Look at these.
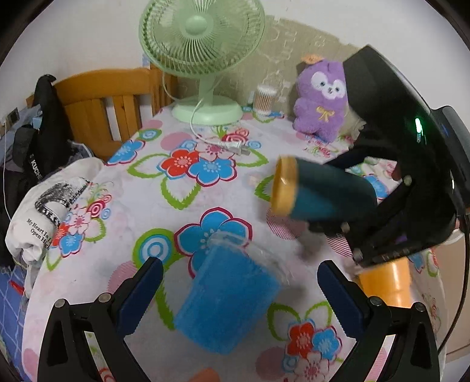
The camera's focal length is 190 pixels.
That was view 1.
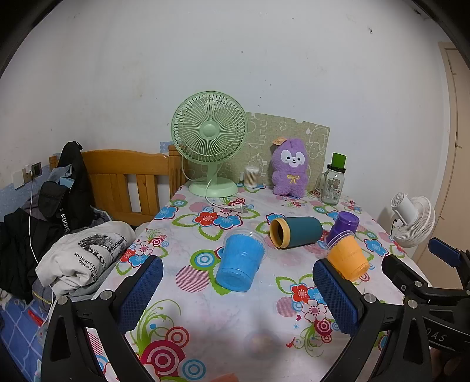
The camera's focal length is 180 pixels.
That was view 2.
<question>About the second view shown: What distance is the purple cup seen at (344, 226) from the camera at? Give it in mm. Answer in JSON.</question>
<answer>{"answer_mm": 328}</answer>
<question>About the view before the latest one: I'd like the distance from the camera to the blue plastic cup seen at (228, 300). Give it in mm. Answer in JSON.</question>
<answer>{"answer_mm": 107}</answer>
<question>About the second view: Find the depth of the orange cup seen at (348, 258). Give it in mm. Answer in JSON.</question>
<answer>{"answer_mm": 259}</answer>
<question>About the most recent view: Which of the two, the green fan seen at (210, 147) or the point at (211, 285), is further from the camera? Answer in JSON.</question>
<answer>{"answer": "green fan seen at (210, 147)"}</answer>
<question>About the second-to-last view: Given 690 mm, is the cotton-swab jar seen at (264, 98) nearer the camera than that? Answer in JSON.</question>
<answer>{"answer": true}</answer>
